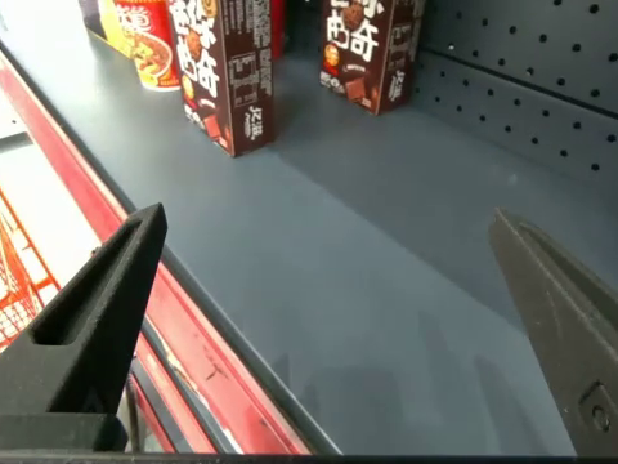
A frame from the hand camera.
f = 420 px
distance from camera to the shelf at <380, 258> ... 11.4 inches
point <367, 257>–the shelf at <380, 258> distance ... 0.3 inches
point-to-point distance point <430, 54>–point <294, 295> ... 12.4 inches
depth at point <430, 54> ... 17.4 inches
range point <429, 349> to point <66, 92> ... 17.8 inches
